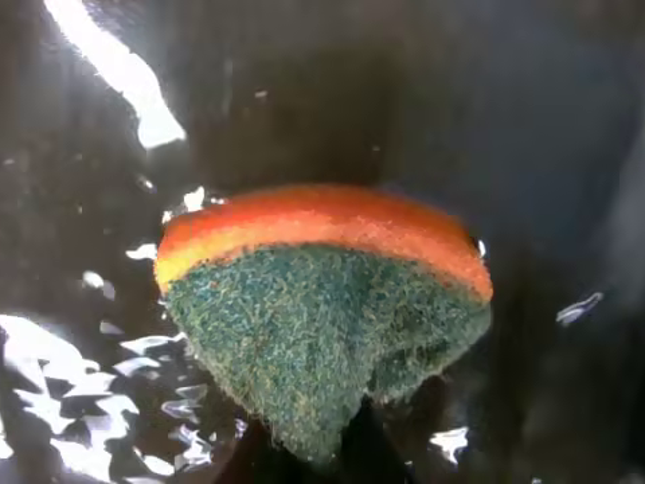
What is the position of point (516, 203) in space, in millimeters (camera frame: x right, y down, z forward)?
(40, -8, 89)

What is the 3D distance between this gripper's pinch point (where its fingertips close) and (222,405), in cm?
2.1

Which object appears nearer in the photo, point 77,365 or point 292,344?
point 292,344

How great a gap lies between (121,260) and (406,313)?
0.057 meters

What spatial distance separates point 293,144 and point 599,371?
84mm

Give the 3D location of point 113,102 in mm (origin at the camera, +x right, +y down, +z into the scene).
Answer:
(-39, -26, 81)

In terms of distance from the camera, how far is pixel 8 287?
8.8cm

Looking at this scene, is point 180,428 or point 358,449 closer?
point 358,449

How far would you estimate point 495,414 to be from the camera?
3.92 inches

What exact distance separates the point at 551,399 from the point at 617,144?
0.188 feet

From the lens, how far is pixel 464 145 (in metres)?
0.086

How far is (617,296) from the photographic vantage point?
9.3 centimetres

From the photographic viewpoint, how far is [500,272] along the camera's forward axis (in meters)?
0.092

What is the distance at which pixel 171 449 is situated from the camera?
3.87 inches

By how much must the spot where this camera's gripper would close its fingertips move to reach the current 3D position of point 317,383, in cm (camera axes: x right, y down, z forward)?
(0.1, -1.1, -2.4)

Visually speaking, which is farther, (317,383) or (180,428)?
(180,428)

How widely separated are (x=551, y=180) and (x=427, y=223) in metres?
0.030

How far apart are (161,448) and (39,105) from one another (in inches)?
3.00

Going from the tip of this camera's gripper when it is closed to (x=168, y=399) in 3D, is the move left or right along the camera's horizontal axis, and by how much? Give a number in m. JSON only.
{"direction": "left", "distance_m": 0.033}

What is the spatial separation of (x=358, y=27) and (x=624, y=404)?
10.0cm

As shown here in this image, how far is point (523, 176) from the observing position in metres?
0.088

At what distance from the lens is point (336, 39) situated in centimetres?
8.1

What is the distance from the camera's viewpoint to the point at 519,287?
9.3 centimetres

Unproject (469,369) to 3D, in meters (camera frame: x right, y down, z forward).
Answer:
(0.033, 0.028, 0.097)
